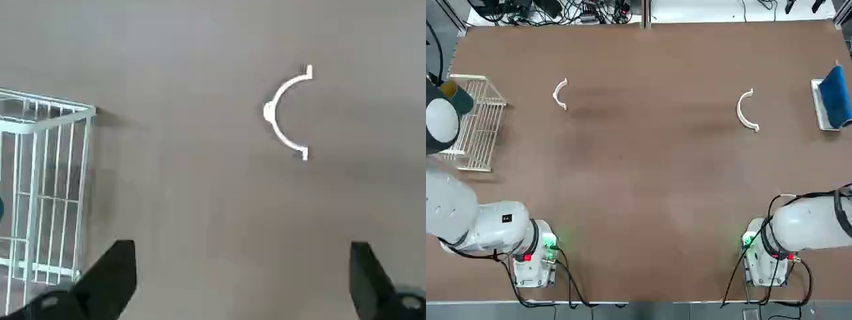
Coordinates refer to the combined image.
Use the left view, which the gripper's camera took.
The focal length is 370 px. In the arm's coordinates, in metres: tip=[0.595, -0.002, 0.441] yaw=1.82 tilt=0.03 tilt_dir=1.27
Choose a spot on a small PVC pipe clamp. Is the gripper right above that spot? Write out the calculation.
Small PVC pipe clamp: pixel (269, 112)
Spot straight below the gripper: (257, 122)
Gap right in the picture ≈ 0.019 m
Gap up in the picture ≈ 0.016 m
Picture right, in the arm's axes = (cos(yaw), sin(yaw)) = (cos(1.82), sin(1.82)) = (-0.247, 0.969)
Picture up, in the arm's axes = (-sin(yaw), cos(yaw)) = (-0.969, -0.247)
Move = gap right × picture right + gap up × picture up = 0.019 × (-0.247, 0.969) + 0.016 × (-0.969, -0.247) = (-0.020, 0.014) m
Goal = tip + move = (0.595, -0.002) + (-0.020, 0.014) = (0.575, 0.012) m
Length of the move = √((-0.020)² + 0.014²) = 0.024 m
Lined up (within 0.02 m)? 0.024 ≥ 0.02, so no
